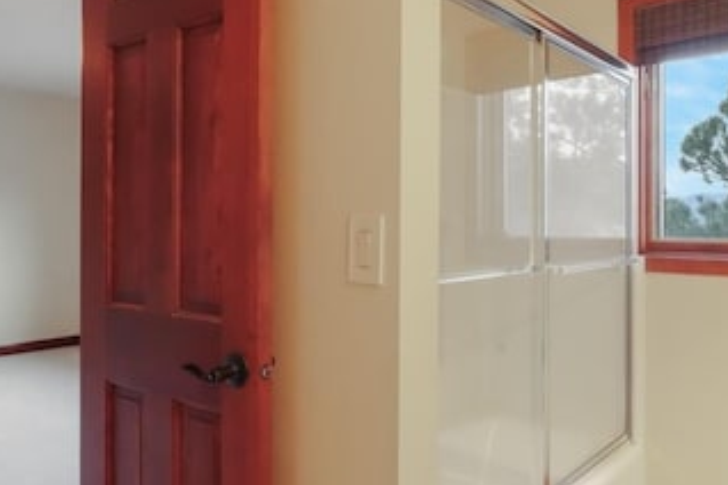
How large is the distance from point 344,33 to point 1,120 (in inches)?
227

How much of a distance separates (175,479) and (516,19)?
156cm

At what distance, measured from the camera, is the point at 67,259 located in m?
6.43

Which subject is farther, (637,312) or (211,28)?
(637,312)

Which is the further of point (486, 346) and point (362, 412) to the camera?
point (486, 346)

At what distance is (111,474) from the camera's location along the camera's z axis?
5.07 ft

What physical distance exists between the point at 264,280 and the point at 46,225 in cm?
585

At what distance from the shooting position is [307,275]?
1.27 meters

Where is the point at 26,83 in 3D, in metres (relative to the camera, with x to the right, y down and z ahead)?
(-2.96, -1.41, 5.68)

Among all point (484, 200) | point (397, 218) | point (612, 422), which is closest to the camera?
point (397, 218)

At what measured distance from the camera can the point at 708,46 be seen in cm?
233

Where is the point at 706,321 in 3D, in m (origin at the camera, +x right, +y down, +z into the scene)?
(1.29, 0.30, 2.35)

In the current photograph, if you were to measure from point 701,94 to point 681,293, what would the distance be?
79cm

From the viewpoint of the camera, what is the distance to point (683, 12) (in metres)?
2.37

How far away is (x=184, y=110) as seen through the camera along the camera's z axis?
1.34 metres

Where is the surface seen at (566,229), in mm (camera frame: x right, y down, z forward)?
(732, -47, 2246)

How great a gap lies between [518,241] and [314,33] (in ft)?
3.66

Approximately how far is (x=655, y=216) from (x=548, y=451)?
1.08 meters

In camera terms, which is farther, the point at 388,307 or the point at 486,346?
the point at 486,346

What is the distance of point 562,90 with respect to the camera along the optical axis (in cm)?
219

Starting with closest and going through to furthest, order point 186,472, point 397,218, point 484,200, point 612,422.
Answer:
point 397,218 < point 186,472 < point 484,200 < point 612,422

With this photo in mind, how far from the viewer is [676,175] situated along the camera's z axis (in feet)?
8.28

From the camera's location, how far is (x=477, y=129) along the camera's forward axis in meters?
2.08
